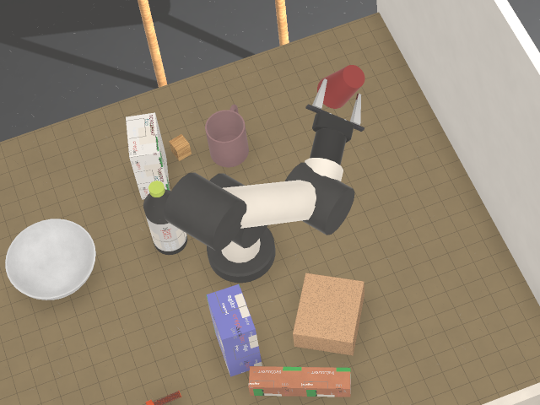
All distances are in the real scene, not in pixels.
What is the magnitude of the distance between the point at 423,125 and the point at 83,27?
1704 millimetres

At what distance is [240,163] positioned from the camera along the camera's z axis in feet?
9.350

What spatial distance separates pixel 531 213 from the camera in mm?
2476

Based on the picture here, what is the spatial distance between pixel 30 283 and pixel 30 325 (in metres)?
0.090

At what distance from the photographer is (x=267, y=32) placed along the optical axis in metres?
4.191

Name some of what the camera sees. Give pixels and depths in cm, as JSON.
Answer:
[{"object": "block", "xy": [180, 147], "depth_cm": 283.9}]

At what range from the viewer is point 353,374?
2.584 metres

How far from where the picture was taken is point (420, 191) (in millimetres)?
2786

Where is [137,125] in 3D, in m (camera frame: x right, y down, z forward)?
(-0.268, -0.156, 2.723)

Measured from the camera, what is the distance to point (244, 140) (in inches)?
110.49

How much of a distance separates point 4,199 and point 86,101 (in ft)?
4.229

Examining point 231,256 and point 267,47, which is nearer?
point 231,256

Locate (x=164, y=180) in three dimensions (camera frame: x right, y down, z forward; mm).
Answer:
(-216, -46, 2772)

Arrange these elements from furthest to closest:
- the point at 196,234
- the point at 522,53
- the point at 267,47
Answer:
the point at 267,47, the point at 196,234, the point at 522,53

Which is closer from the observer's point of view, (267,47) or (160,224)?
(160,224)

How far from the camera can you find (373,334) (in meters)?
2.624

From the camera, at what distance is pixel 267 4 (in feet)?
13.939

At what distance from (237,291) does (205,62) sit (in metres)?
1.748
